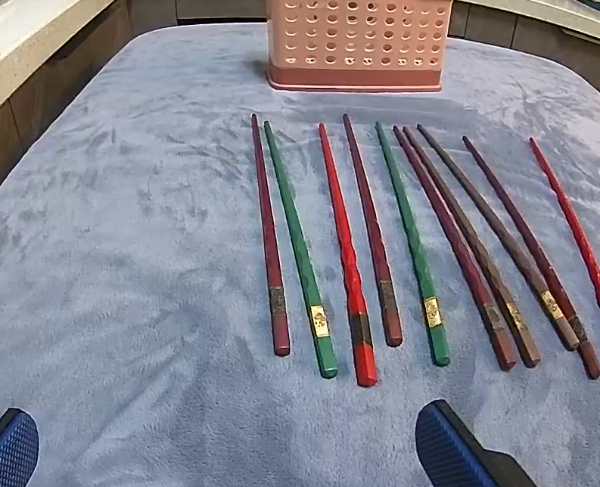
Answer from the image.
Operator: Depth to the pink perforated holder located at (355, 19), please.
1. 0.403 m
2. 0.585 m
Robot: 1. 0.403 m
Operator: How far from the camera would you say point (340, 115) is?
1. 0.751 m
2. 0.403 m
Robot: 2. 0.403 m
Operator: Point (514, 155) is how far from the camera?
1. 0.673 m
2. 0.212 m
3. 1.198 m
4. 0.378 m
Robot: 4. 0.378 m
Operator: dist the pink perforated holder located at (355, 19) to point (206, 34)?
1. 0.154 m
2. 0.259 m
Robot: 2. 0.259 m
